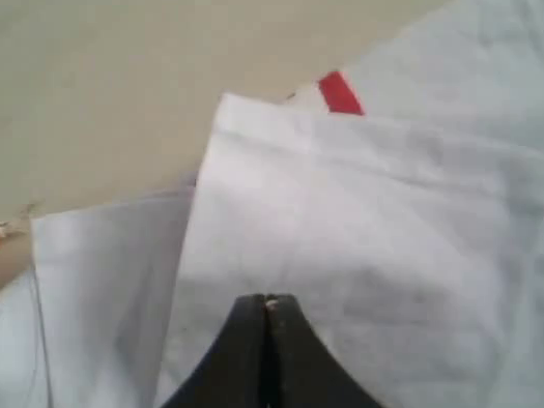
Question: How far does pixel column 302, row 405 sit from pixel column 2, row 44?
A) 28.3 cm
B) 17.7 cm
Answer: A

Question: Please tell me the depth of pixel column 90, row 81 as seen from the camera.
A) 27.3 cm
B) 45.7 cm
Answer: A

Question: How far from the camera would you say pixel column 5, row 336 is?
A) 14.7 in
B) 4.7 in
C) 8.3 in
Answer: C

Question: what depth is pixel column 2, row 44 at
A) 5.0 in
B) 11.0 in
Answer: B

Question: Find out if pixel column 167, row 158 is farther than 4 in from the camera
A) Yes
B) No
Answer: A

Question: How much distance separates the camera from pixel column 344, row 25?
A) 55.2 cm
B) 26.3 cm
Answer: B

